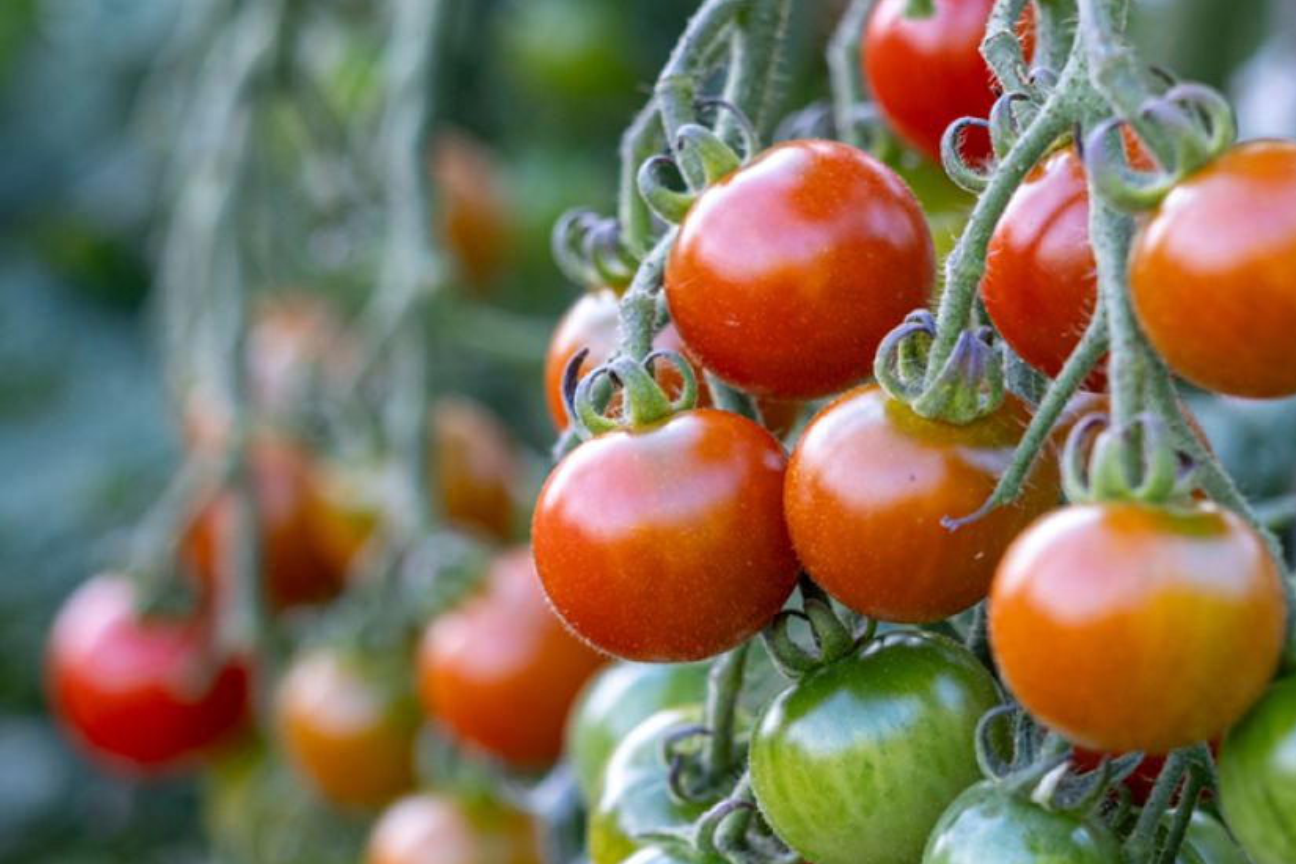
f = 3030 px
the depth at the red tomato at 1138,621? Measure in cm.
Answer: 30.0 cm
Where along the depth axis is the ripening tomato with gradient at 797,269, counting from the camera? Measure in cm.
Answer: 35.1 cm
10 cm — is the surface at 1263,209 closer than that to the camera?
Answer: no
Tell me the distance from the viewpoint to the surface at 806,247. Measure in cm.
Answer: 35.2 cm
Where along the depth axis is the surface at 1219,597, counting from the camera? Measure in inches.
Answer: 11.8 in
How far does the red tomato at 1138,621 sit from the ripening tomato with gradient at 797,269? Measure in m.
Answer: 0.073 m
